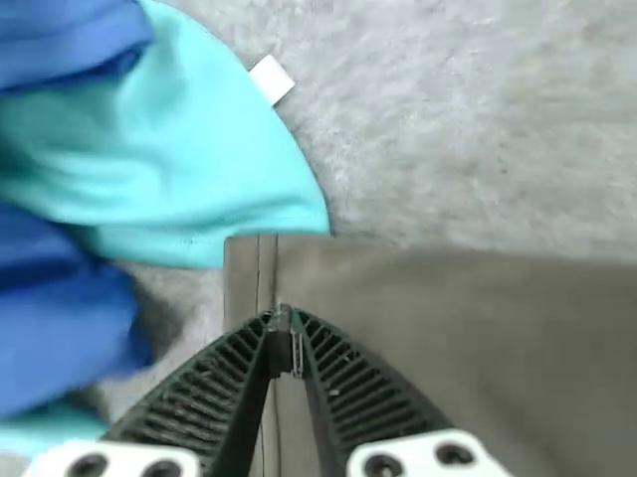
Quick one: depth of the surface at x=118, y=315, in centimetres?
Roughly 14.7 centimetres from the viewpoint.
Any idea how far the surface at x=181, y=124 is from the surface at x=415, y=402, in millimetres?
Around 113 millimetres, point to point.
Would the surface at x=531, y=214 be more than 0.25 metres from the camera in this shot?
no
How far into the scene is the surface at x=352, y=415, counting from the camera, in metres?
I'd say 0.083 metres.
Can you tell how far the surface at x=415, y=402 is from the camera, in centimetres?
Approximately 8.4 centimetres.
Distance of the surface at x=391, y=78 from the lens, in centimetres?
15.8 centimetres.
